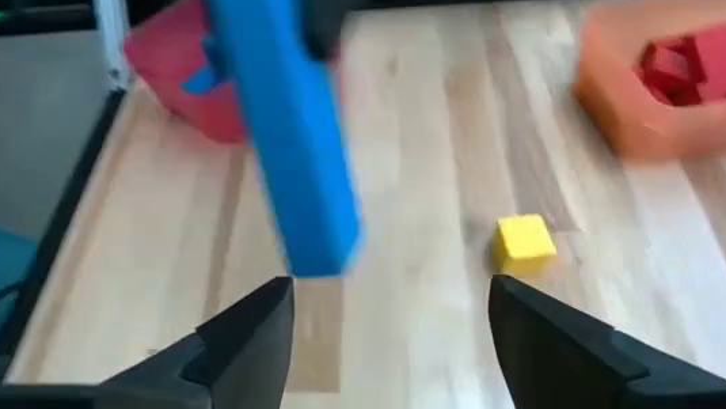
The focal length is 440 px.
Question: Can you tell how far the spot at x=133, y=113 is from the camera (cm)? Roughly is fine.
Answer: ~43 centimetres

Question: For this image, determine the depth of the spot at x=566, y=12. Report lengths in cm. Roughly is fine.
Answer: ~47 centimetres

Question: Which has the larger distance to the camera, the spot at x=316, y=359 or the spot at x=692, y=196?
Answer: The spot at x=692, y=196

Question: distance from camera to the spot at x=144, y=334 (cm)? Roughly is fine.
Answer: ~30 centimetres

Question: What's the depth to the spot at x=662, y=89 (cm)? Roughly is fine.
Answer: ~38 centimetres

